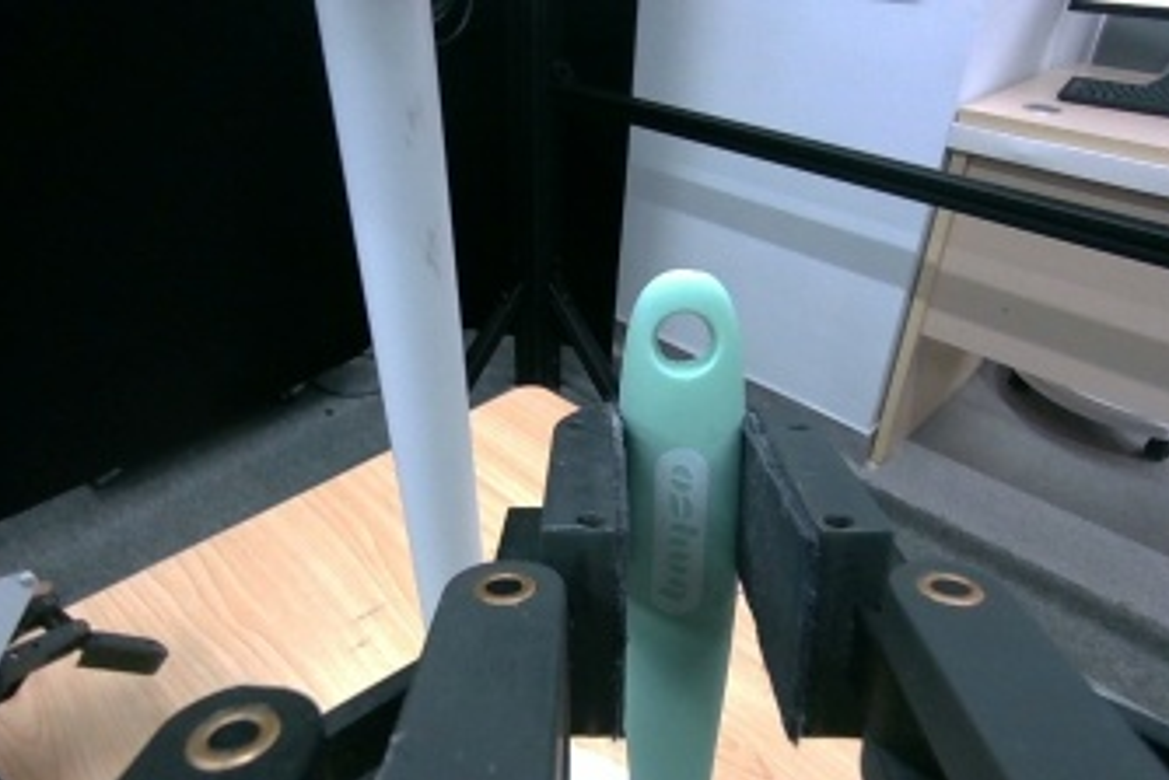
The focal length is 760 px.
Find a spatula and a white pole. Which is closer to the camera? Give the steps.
Spatula: at (680, 508), depth ≈ 10.7 cm
White pole: at (404, 281), depth ≈ 15.2 cm
Depths: 10.7 < 15.2
Answer: spatula
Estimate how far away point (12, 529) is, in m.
1.382
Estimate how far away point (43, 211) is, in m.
1.124
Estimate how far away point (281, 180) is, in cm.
138.8
